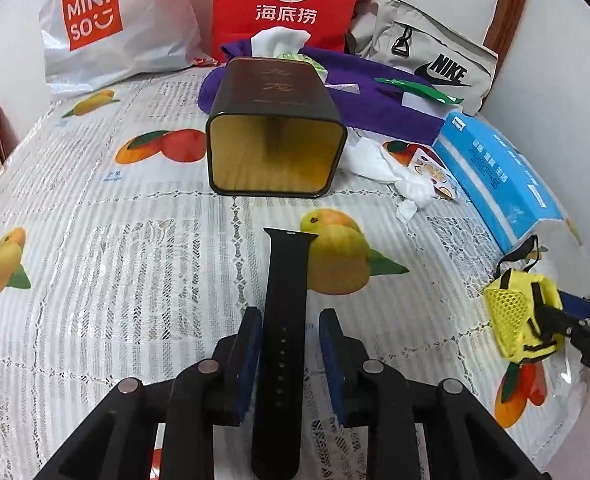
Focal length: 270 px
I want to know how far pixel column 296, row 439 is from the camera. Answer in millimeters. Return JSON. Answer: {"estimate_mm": 90}
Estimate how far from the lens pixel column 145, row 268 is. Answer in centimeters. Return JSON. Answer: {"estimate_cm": 13.0}
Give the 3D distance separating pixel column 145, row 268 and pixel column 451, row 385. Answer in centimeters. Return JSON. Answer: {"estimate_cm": 15.0}
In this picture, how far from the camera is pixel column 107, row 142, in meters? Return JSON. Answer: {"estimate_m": 0.193}
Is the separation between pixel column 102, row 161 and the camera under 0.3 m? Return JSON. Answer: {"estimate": true}
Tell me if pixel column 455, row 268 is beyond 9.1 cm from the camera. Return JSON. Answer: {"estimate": true}
